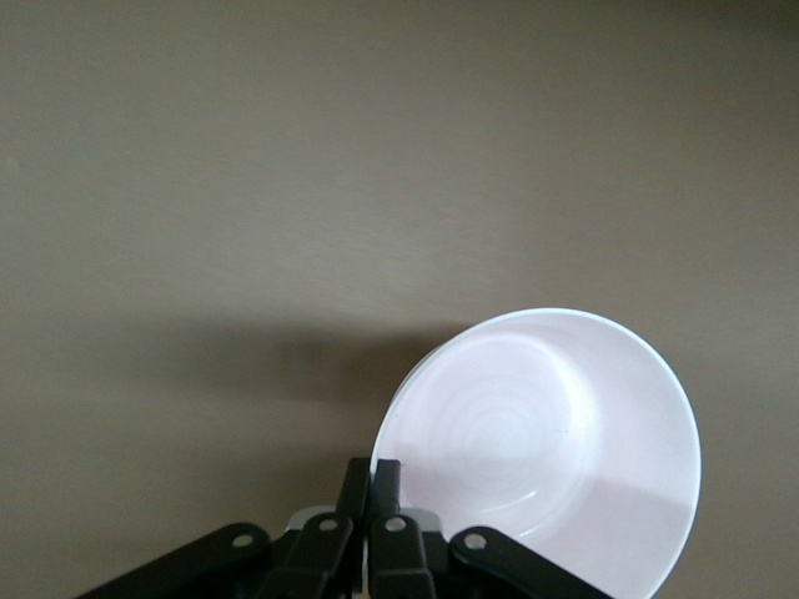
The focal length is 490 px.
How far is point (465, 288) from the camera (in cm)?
24.4
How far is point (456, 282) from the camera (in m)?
0.243
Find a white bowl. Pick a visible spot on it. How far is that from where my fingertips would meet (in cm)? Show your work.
Where the fingertips would meet: pixel (373, 487), depth ~ 16.4 cm
White bowl: pixel (544, 427), depth ~ 20.1 cm
Forward = object depth - fingertip depth = 20.1 - 16.4 = 3.7 cm
Right of the fingertips ~ 6.9 cm
Down from the fingertips ~ -1.1 cm
Total distance = sqrt(forward**2 + right**2 + down**2) = sqrt(3.7**2 + 6.9**2 + (-1.1)**2) = 7.9 cm
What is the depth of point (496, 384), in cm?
19.6
